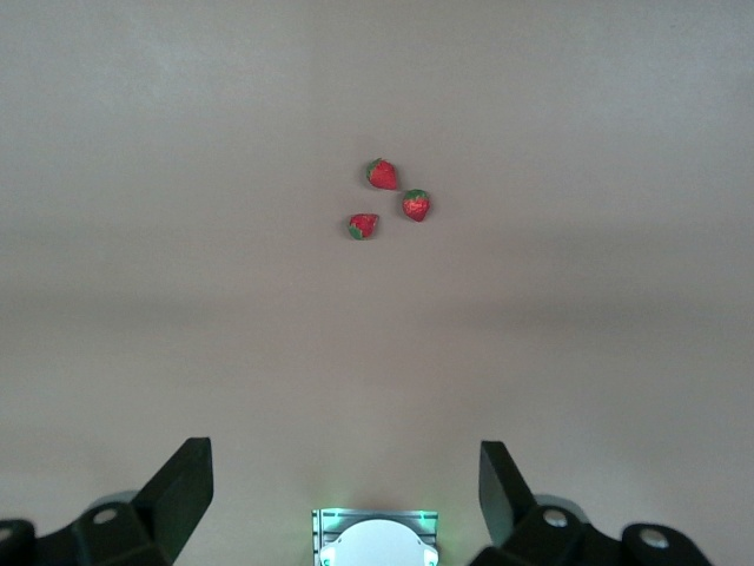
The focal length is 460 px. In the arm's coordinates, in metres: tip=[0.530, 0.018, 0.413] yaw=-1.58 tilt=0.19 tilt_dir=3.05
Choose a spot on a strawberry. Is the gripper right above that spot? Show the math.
Strawberry: pixel (417, 203)
Spot straight below the gripper: (372, 232)
Gap right in the image: about 0.053 m
Gap up in the image: about 0.036 m
Image right, in the arm's axes = (cos(yaw), sin(yaw)) = (cos(-1.58), sin(-1.58)) = (-0.009, -1.000)
Image up, in the arm's axes = (-sin(yaw), cos(yaw)) = (1.000, -0.009)
Move = gap right * image right + gap up * image up = 0.053 * (-0.009, -1.000) + 0.036 * (1.000, -0.009) = (0.036, -0.053) m
Goal = tip + move = (0.530, 0.018) + (0.036, -0.053) = (0.566, -0.035) m
Distance to move = sqrt(0.036^2 + (-0.053)^2) = 0.064 m
Lined up (within 0.02 m)? 0.064 >= 0.02, so no
